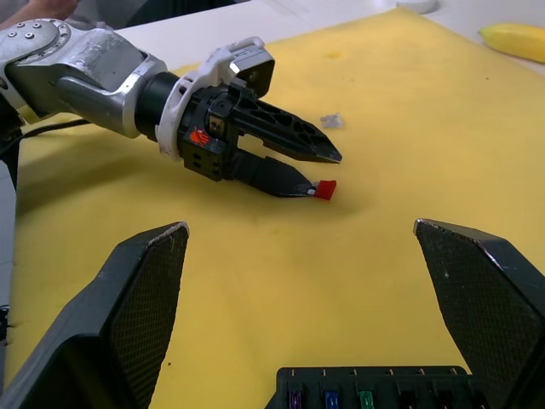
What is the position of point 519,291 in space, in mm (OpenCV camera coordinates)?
(46, 17, 62)

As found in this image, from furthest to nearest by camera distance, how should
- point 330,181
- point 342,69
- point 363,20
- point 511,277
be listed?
point 363,20 > point 342,69 > point 330,181 > point 511,277

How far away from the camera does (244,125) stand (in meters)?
0.212

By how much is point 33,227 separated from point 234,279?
157 millimetres

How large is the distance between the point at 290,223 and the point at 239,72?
0.115 m

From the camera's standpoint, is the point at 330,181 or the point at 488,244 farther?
the point at 330,181

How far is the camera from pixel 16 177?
0.274 m

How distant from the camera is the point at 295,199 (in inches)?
9.69

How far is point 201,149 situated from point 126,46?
9.1cm

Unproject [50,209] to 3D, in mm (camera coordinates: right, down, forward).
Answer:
(-169, 6, 249)

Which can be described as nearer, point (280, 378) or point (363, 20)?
point (280, 378)

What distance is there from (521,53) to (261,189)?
1.195 ft

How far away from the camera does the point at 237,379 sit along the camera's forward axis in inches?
6.55

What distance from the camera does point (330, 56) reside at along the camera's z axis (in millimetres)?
394

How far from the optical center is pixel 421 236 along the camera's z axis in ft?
0.337

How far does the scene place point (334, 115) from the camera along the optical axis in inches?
12.27

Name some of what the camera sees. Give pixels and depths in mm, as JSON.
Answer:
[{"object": "black fuse box", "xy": [375, 388], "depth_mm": 140}]

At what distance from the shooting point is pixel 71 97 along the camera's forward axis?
0.719ft
